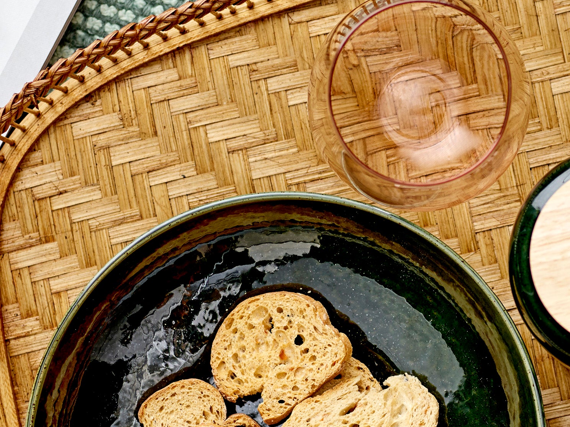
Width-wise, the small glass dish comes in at 9 cm.
